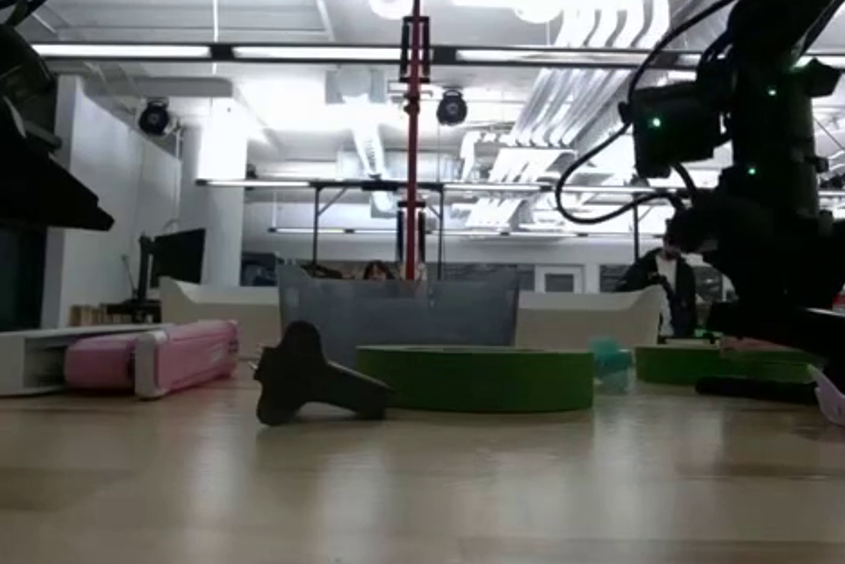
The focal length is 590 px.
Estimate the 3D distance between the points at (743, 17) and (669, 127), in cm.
9.4
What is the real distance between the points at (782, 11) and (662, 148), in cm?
12.6
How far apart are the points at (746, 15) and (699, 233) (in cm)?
18.2
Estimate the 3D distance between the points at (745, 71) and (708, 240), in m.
0.175
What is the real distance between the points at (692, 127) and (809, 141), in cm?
8.2
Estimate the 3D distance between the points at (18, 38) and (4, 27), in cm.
1.0
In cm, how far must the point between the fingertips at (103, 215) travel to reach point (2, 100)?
9.2
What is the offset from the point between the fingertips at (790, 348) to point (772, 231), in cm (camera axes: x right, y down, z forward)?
-4.0, -8.5, -4.3
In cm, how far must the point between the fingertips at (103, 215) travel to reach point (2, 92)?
10.5
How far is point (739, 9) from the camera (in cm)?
46.0
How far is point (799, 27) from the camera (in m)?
0.441
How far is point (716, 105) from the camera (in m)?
0.475
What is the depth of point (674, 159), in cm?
49.0
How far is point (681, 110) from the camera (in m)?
0.475
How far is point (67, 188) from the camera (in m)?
0.376
